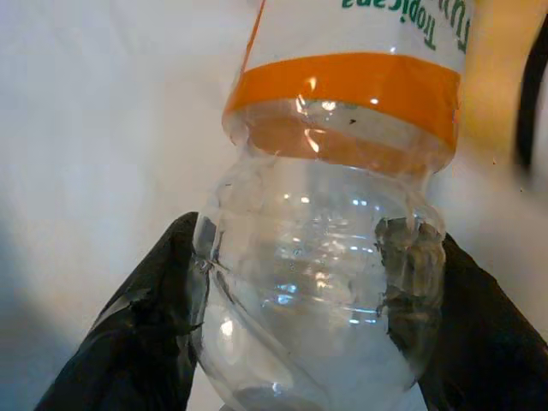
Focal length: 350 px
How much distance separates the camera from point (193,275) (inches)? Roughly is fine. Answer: The distance from the camera to point (193,275) is 3 inches.
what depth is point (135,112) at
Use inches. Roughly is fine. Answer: Along the camera's viewing axis, point (135,112) is 7 inches out.
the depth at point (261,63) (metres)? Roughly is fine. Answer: Point (261,63) has a depth from the camera of 0.07 metres.
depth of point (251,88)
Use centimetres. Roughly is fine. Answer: Measured from the camera, point (251,88) is 7 centimetres away.
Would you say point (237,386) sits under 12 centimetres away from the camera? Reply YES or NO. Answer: YES
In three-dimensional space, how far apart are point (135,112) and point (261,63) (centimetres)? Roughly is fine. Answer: Point (135,112) and point (261,63) sit about 12 centimetres from each other.
